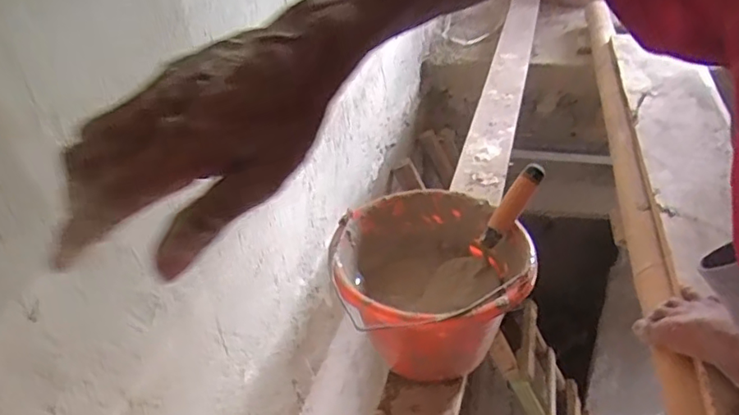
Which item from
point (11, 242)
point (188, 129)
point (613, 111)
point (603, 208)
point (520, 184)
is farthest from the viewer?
point (603, 208)

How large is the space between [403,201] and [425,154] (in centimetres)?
124.3

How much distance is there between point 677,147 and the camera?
3.542 ft

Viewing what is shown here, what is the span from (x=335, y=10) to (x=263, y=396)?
2.692 feet

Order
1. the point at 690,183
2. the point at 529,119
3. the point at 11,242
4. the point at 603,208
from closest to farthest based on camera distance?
the point at 11,242, the point at 690,183, the point at 529,119, the point at 603,208

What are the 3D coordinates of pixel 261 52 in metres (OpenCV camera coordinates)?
(-0.053, -0.077, 0.279)

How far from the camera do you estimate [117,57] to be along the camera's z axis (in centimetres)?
65.8

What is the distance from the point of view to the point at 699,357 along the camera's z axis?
0.645 m

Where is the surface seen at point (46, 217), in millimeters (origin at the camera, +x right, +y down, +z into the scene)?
(-286, 9, 500)

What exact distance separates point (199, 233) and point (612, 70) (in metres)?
1.348

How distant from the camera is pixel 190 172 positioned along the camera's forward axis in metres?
0.260

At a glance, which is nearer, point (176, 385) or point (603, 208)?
point (176, 385)

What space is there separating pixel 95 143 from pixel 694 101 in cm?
127.8

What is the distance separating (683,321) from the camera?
676mm

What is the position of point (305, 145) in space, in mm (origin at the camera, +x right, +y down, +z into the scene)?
(-33, -32, 291)

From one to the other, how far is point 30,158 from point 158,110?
291 mm

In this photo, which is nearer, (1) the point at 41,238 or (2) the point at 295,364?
(1) the point at 41,238

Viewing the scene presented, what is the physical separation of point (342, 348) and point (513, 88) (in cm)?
79.0

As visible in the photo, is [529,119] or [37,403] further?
[529,119]

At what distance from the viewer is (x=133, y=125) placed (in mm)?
268

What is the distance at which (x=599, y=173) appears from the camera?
269.1 centimetres

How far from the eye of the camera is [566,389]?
249.5cm

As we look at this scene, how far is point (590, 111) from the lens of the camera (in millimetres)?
1920
